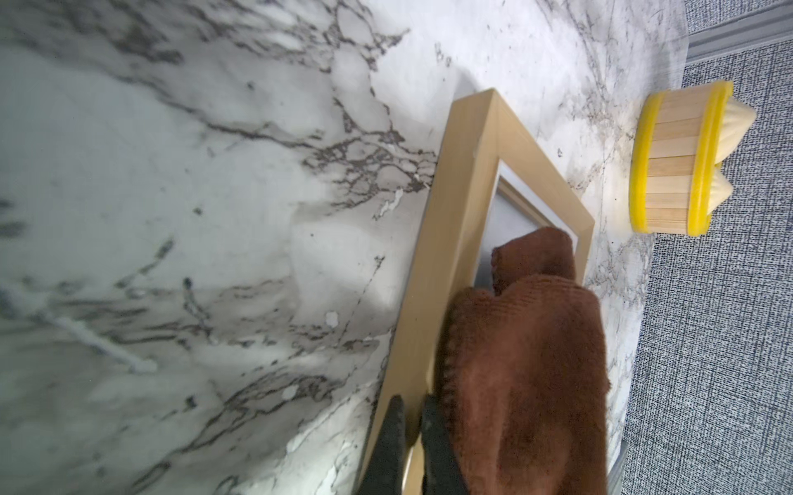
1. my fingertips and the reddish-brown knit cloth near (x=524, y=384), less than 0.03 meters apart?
No.
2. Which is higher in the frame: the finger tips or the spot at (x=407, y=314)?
The spot at (x=407, y=314).
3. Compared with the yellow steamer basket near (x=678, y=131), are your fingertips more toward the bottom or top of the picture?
Bottom.
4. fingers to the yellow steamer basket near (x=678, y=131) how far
16.1 inches.
